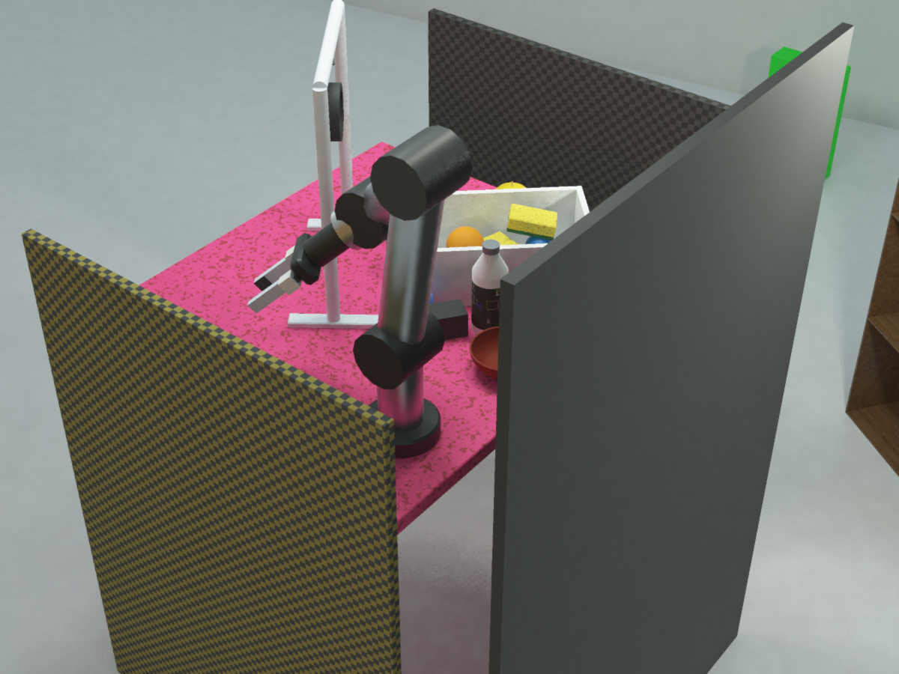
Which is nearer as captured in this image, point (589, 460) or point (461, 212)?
point (589, 460)

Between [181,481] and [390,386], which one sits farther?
[181,481]

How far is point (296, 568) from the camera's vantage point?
7.329 ft

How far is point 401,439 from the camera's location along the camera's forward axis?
7.003 ft

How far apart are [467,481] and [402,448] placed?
4.273 feet

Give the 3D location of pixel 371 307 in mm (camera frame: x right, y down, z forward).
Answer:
(-139, -53, 2472)

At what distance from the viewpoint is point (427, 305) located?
2.016 metres

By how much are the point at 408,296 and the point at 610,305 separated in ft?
1.025

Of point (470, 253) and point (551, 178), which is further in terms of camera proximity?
point (551, 178)

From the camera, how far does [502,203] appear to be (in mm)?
2574

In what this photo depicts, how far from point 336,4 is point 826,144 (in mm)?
863

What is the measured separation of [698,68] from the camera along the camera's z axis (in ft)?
16.752

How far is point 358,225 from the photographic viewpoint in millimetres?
2111

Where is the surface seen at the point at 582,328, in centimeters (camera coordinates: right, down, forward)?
(17.2, -1.1, 178.1)

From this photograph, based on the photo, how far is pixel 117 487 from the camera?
2508mm

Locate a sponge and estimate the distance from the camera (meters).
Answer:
[532, 222], 2.504 meters

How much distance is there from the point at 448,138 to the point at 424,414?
1.658 ft

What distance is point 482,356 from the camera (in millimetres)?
2342
